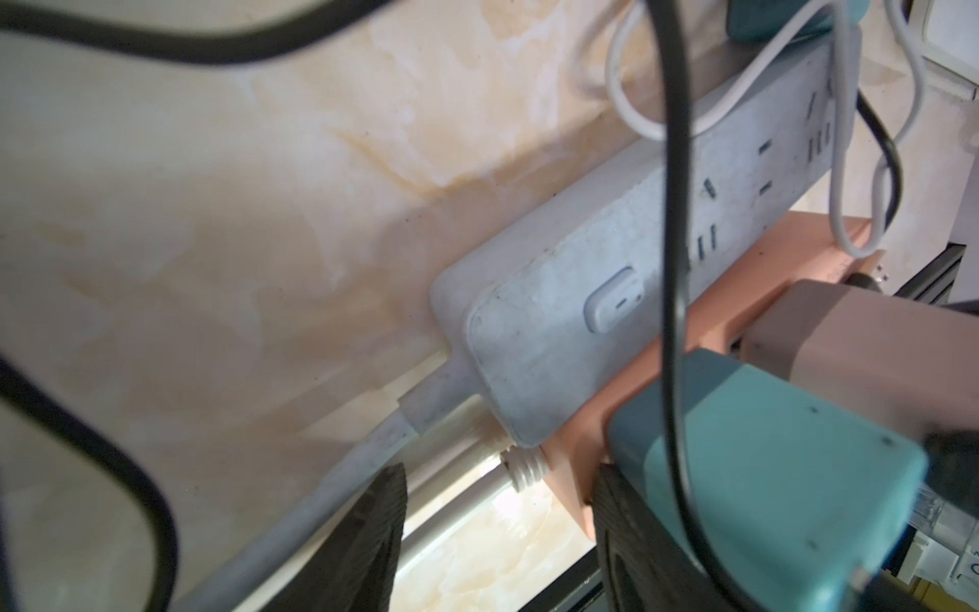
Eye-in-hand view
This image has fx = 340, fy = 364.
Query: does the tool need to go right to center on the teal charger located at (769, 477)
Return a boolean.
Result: True
